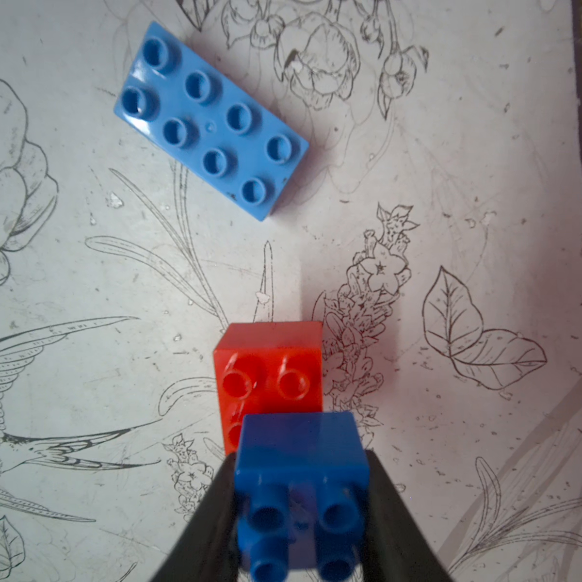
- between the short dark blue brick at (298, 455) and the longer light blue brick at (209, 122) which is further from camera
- The longer light blue brick is the farther one.
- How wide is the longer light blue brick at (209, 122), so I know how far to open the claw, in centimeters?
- 3.2 centimeters or so.
